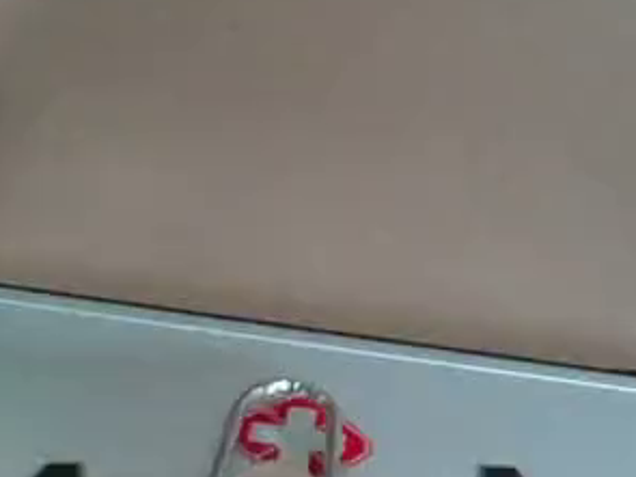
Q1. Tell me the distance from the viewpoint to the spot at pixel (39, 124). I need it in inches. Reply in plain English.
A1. Roughly 9 inches from the viewpoint.

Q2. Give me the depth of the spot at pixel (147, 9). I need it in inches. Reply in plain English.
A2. Its depth is about 8 inches.

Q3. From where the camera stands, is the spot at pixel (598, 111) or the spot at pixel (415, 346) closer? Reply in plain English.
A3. The nearer one is the spot at pixel (598, 111).

